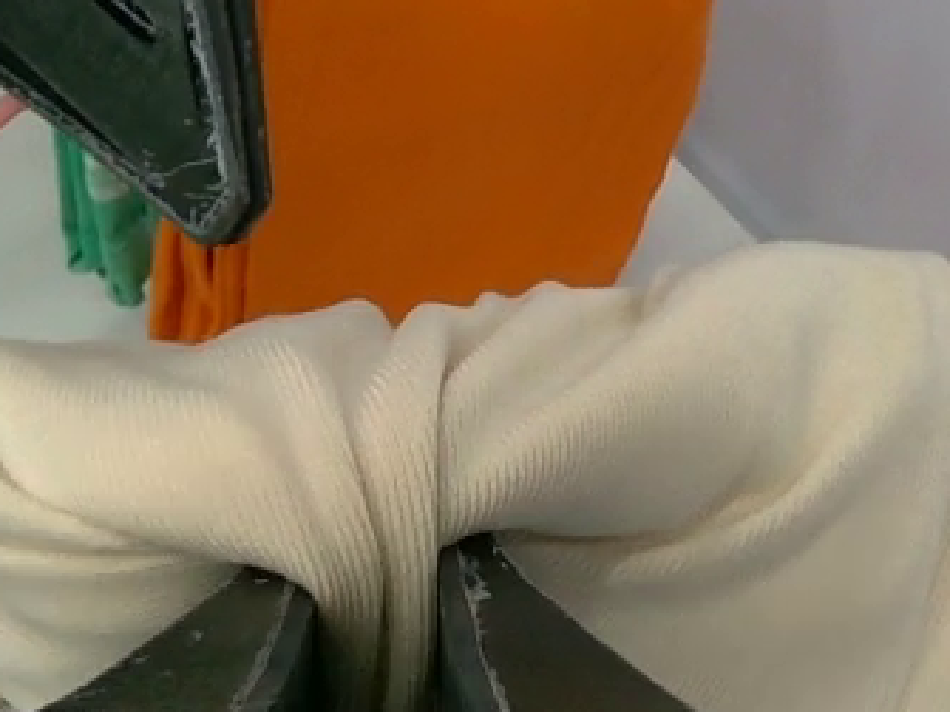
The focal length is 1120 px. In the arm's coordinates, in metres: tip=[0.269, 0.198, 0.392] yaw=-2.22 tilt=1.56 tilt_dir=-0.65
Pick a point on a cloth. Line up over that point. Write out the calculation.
Cloth: at (639, 415)
Spot straight below the gripper: (383, 517)
Offset right in the picture ≈ 0.026 m
Offset up in the picture ≈ 0.000 m
Picture right, in the arm's axes = (cos(yaw), sin(yaw)) = (cos(-2.22), sin(-2.22)) = (-0.605, -0.797)
Picture up, in the arm's axes = (-sin(yaw), cos(yaw)) = (0.797, -0.605)
Move = offset right × picture right + offset up × picture up = 0.026 × (-0.605, -0.797) + 0.000 × (0.797, -0.605) = (-0.016, -0.021) m
Target = tip + move = (0.269, 0.198) + (-0.016, -0.021) = (0.253, 0.177) m
Distance to move = √((-0.016)² + (-0.021)²) = 0.026 m
Already lined up (within 0.02 m)? 0.026 ≥ 0.02, so no
